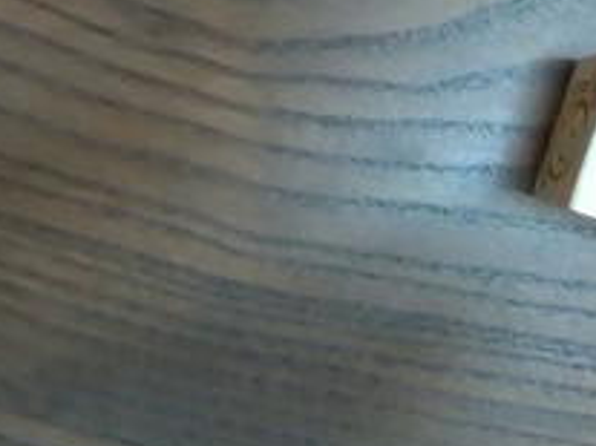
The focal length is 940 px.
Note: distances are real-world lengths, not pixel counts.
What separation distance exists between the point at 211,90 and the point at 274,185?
0.076 ft

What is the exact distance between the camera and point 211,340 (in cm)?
20.0

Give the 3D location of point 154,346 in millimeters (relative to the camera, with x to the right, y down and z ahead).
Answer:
(-30, 26, 200)

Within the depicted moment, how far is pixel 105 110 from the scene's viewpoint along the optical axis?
19.5 centimetres

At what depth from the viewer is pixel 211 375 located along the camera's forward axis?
7.90 inches

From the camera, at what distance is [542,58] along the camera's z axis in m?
0.195

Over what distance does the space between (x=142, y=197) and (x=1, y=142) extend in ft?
0.097

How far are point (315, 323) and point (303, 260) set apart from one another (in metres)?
0.014

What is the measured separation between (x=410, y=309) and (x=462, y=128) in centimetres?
4.0

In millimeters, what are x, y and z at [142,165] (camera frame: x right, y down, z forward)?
(-31, -12, 196)

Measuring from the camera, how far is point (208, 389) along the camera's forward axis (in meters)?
0.201

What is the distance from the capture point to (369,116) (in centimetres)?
19.6

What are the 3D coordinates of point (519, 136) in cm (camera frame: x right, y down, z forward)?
(4.7, -1.8, 19.6)

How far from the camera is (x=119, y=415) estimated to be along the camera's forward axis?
7.92 inches

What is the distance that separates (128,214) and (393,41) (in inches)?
2.56

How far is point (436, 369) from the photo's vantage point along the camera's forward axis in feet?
0.658

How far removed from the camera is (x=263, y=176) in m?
0.197

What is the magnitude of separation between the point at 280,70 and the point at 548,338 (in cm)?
8.1
